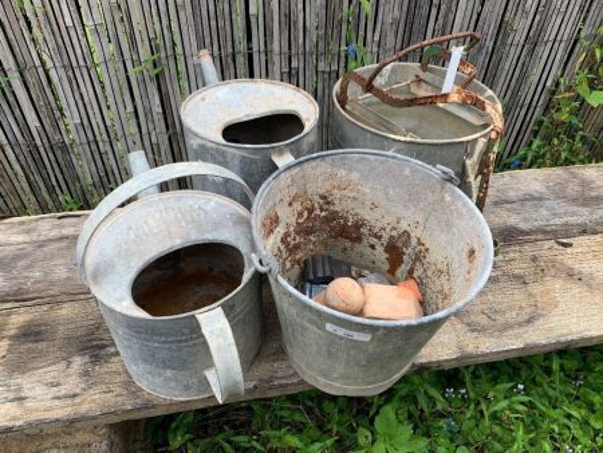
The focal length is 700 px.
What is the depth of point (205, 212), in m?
1.033
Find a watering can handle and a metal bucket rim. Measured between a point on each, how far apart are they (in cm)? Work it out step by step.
Watering can handle: pixel (141, 186), depth ≈ 89.7 cm
Metal bucket rim: pixel (378, 320), depth ≈ 83.1 cm
Offset across the image ≈ 33.9 cm
Depth offset = 89.7 - 83.1 = 6.6 cm
Total distance = √(offset across the image² + depth offset²) = √(33.9² + 6.6²) = 34.5 cm
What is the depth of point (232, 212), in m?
1.036
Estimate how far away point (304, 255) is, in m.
1.194
